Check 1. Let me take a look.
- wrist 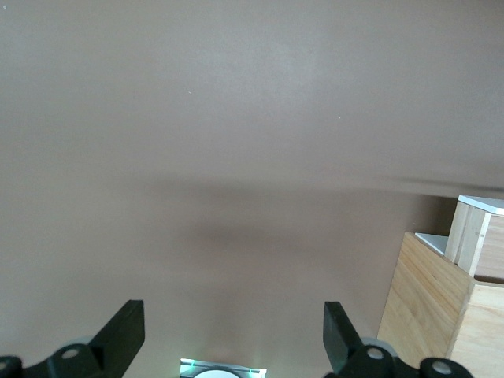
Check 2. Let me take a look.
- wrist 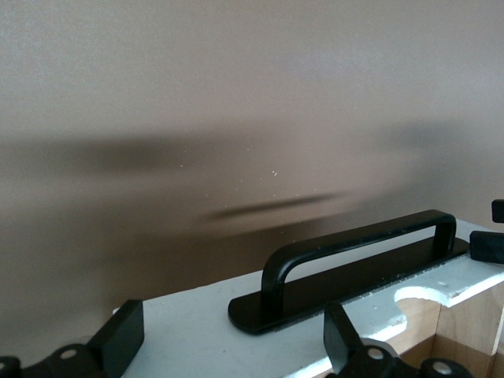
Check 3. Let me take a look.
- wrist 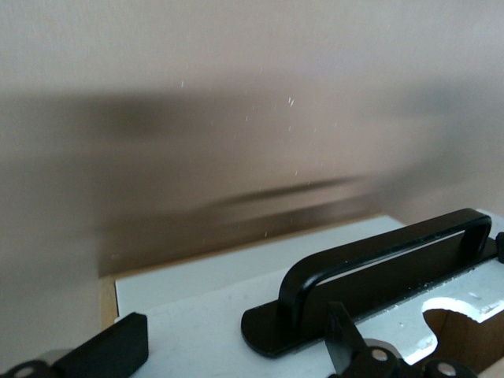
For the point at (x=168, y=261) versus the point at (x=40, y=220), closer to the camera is the point at (x=40, y=220).
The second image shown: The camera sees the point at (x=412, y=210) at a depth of 47.7 cm.
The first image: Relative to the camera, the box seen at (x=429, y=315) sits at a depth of 49.1 cm.
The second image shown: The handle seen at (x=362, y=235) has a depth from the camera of 19.1 cm.
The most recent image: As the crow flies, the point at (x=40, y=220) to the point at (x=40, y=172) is 3.7 cm.
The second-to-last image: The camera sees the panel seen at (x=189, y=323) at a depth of 16.5 cm.
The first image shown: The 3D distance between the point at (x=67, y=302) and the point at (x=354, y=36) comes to 78.4 cm.
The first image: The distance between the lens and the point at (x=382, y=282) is 64.1 cm.
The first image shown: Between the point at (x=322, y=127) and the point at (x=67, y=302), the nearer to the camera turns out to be the point at (x=322, y=127).
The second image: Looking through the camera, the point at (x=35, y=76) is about 21.0 cm away.
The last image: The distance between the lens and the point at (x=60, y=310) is 25.5 cm.
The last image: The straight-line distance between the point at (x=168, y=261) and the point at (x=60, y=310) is 9.5 cm.
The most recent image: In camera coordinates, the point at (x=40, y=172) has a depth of 21.0 cm.
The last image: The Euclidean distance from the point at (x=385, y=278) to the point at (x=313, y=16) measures 21.9 cm.
